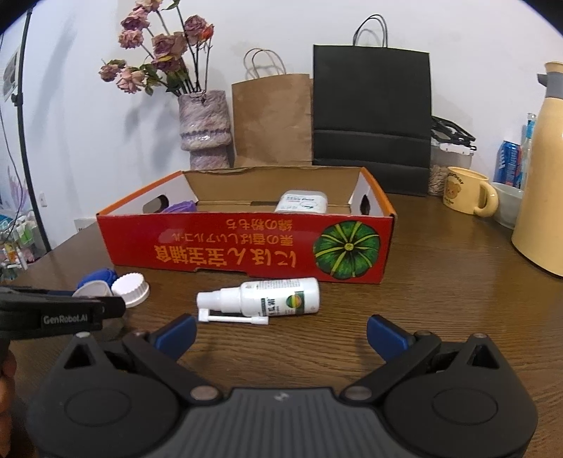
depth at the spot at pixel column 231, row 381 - 6 inches.
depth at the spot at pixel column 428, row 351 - 3 inches.
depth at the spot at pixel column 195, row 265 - 11 inches.
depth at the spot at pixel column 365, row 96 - 18 inches.
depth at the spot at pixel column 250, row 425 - 2 inches.
